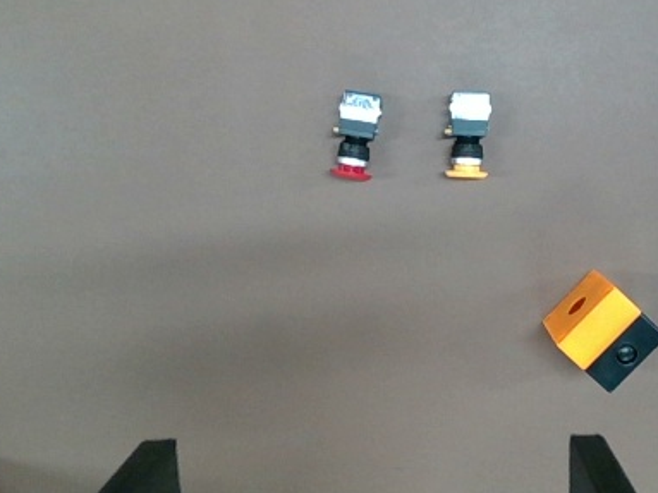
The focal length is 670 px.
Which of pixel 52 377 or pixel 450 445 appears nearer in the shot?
pixel 450 445

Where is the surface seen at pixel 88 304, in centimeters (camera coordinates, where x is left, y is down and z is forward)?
(23.2, 5.6, 68.8)

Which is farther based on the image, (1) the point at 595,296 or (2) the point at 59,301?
(2) the point at 59,301

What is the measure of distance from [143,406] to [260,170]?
266 mm

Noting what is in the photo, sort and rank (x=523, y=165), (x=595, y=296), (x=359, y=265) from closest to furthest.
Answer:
1. (x=595, y=296)
2. (x=523, y=165)
3. (x=359, y=265)

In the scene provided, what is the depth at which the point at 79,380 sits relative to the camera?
70.4cm

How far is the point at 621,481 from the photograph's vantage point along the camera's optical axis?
0.417 ft

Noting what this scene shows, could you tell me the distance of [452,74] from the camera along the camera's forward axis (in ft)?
1.96

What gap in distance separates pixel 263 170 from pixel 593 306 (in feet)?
1.07

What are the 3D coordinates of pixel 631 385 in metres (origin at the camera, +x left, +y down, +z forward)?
(-0.296, 0.137, 0.627)

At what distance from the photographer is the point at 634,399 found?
0.63 metres

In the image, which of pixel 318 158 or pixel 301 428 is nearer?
pixel 318 158

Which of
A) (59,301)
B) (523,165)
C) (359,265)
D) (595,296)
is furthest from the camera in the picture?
(59,301)

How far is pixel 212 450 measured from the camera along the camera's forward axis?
0.70m

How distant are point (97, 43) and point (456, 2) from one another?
13.20 inches

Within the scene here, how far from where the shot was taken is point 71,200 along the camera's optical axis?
671 mm

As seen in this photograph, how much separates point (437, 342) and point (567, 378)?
0.13 m

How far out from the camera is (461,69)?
59.5 cm

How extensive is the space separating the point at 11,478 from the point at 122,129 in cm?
37.8

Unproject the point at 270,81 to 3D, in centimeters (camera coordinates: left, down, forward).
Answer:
(5.3, -15.4, 62.3)

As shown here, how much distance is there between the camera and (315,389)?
0.67m

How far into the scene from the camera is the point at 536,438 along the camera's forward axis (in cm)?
65.0

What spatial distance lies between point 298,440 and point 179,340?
0.504ft
